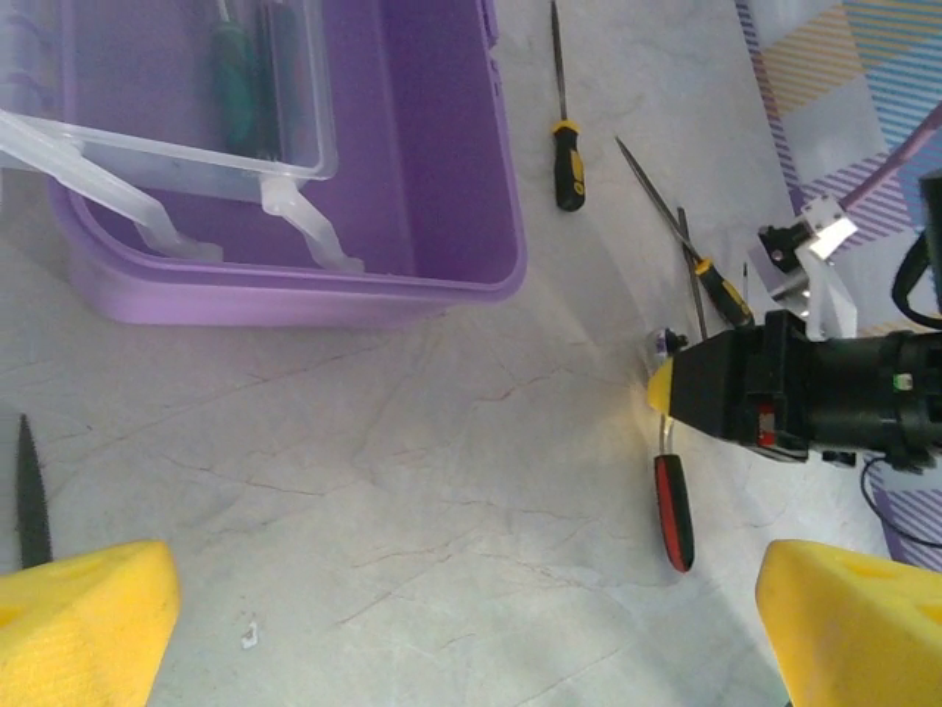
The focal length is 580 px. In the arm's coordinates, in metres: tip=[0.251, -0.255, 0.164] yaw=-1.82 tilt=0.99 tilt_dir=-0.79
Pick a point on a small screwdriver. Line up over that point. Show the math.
Small screwdriver: pixel (727, 301)
Going straight down, the gripper lands at: (208, 567)
Gap right in the image ≈ 0.345 m
Gap up in the image ≈ 0.187 m
Image right, in the arm's axes = (cos(yaw), sin(yaw)) = (cos(-1.82), sin(-1.82)) = (-0.247, -0.969)
Image up, in the arm's axes = (-sin(yaw), cos(yaw)) = (0.969, -0.247)
Move = gap right × image right + gap up × image up = 0.345 × (-0.247, -0.969) + 0.187 × (0.969, -0.247) = (0.096, -0.380) m
Goal = tip + move = (0.251, -0.255) + (0.096, -0.380) = (0.347, -0.635) m
Length of the move = √(0.096² + (-0.380)²) = 0.392 m
Lined up before moving (within 0.02 m)? 0.392 ≥ 0.02, so no
